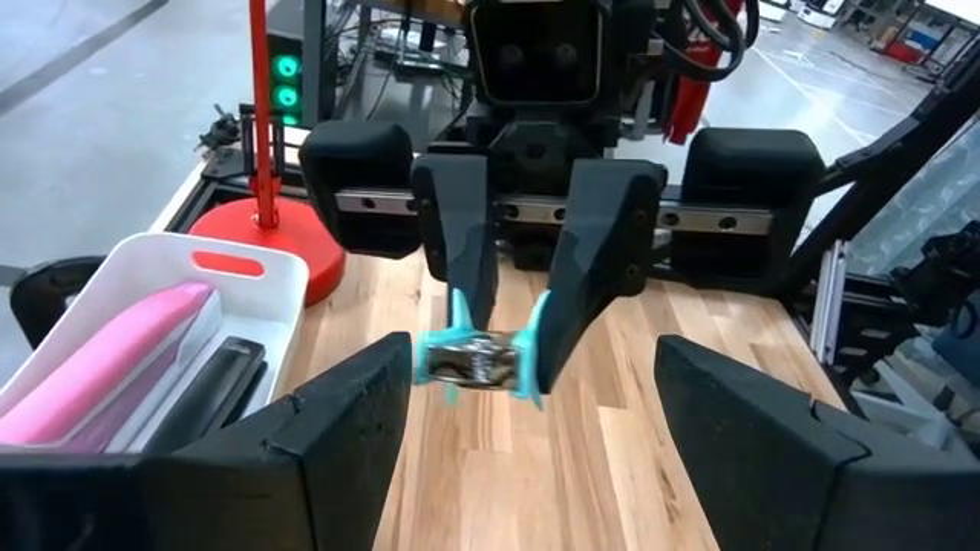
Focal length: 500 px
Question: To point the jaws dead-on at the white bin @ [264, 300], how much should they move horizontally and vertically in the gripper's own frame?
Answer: Shift 20.9 centimeters left and 10.7 centimeters down.

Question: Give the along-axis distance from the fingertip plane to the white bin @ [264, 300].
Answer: 29.7 centimeters.

